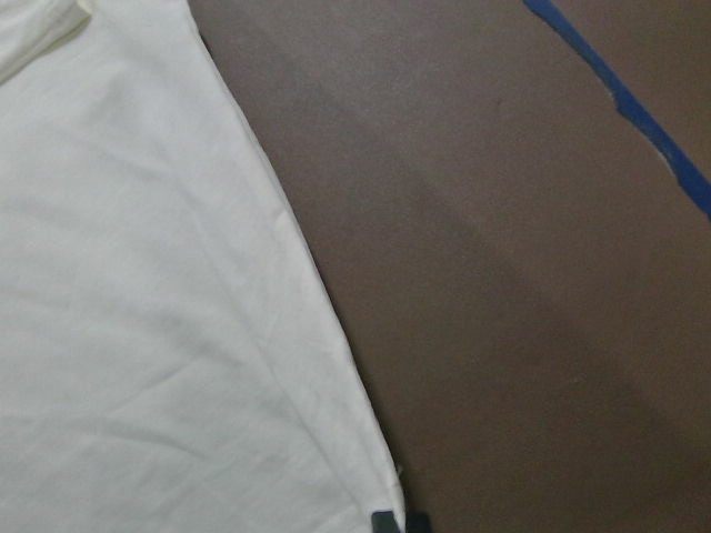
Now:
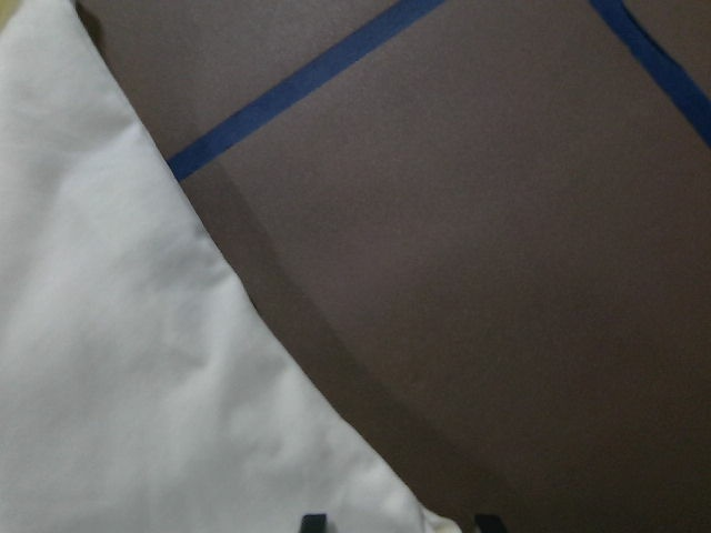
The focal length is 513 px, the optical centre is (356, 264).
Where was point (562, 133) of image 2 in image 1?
out of view
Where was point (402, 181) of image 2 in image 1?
out of view
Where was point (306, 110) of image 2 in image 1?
out of view
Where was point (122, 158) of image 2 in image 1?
out of view
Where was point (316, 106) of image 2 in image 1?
out of view
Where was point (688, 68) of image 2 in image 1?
out of view
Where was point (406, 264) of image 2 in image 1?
out of view
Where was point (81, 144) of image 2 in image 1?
out of view
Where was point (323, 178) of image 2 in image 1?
out of view
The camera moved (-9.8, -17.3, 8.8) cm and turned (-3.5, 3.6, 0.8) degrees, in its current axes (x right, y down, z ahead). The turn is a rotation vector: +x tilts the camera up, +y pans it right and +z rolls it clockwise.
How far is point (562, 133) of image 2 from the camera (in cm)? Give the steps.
In image 1: out of view, so can't triangulate
Estimated depth ≈ 17.3 cm
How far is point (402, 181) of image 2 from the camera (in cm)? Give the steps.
In image 1: out of view, so can't triangulate
Estimated depth ≈ 17.8 cm
